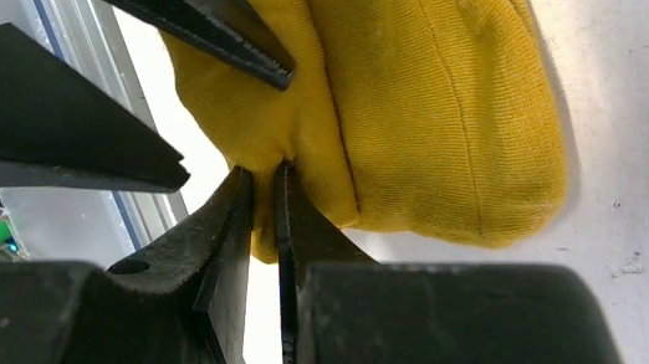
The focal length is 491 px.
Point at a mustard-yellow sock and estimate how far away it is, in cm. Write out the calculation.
Location: (423, 80)
Edges: (239, 165), (536, 28)
Apparent size = sqrt((536 - 239)^2 + (165 - 28)^2) = 327 px
Real size: about 8.0 cm
Distance from the camera = focal length * real size / apparent size = 491 * 8.0 / 327 = 12.0 cm
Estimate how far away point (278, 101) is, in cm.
13.4
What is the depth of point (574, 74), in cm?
10.0
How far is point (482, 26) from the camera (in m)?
0.104
